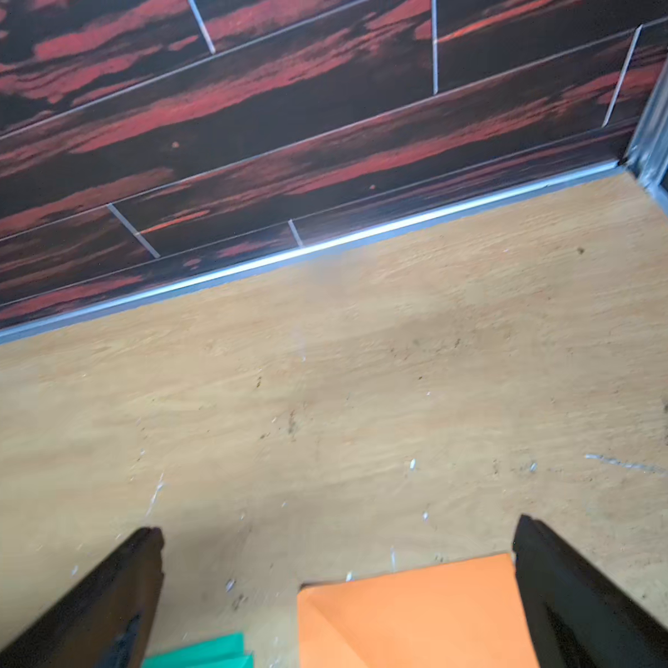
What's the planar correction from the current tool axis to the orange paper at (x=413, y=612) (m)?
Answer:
Right by 0.069 m, down by 0.248 m
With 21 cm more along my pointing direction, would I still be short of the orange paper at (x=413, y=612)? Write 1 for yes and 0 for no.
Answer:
0
